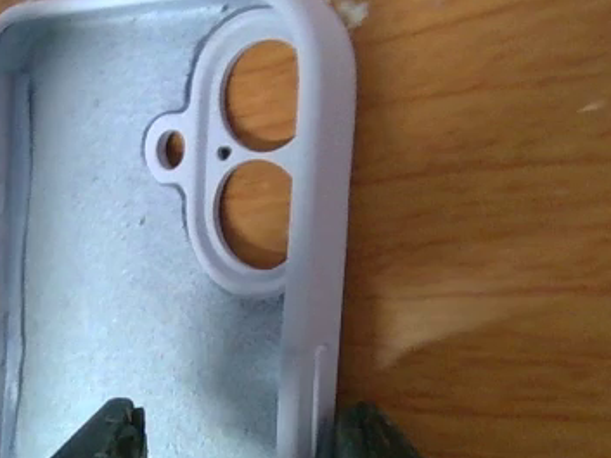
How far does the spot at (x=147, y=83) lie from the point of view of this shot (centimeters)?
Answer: around 10.8 cm
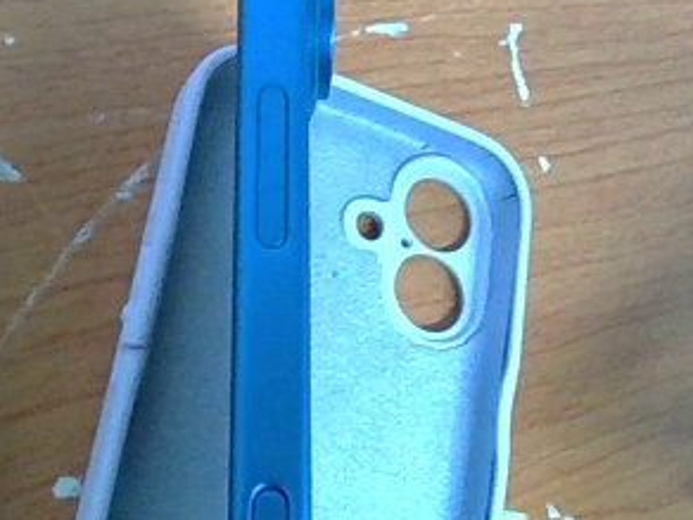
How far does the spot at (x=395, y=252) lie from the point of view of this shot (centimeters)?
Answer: around 19.0 cm
